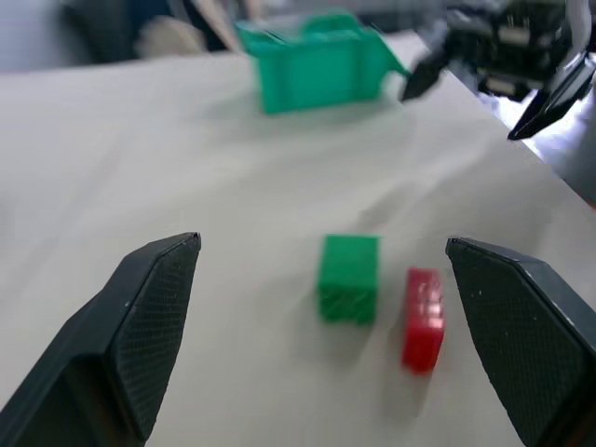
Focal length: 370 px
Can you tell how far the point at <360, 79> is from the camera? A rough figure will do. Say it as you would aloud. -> Seventeen inches.
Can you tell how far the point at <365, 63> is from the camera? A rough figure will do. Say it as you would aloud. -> Sixteen inches.
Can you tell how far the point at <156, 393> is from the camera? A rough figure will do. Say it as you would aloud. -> Three inches.
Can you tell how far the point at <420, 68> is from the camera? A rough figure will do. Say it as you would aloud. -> Twelve inches.
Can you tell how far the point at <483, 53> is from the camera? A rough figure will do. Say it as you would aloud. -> Eleven inches.
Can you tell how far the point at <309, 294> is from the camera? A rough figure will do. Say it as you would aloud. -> Nine inches.
